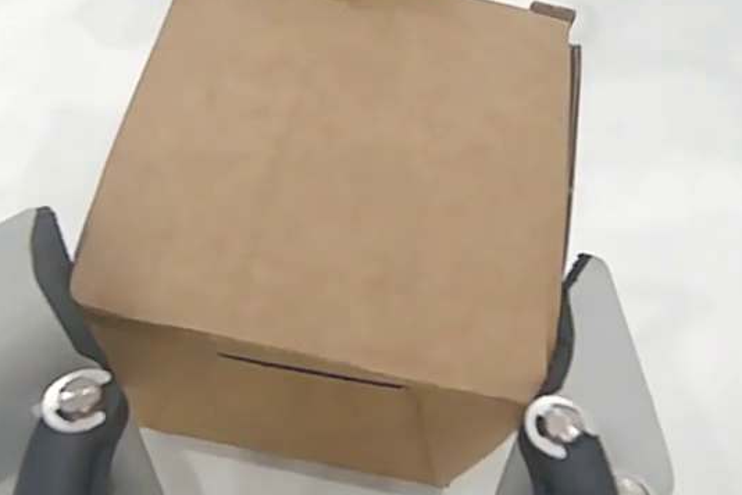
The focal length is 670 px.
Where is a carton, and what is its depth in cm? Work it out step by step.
Location: (336, 168)
Opposite edges: (108, 161), (565, 269)
Apparent span = √((565 - 108)² + (269 - 161)²) = 470 px
Real span ≈ 8.0 cm
Distance from the camera = focal length · real span / apparent span = 670 · 8.0 / 470 = 11.4 cm
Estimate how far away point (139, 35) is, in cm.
26.2
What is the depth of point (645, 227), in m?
0.233
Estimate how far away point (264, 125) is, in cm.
11.9
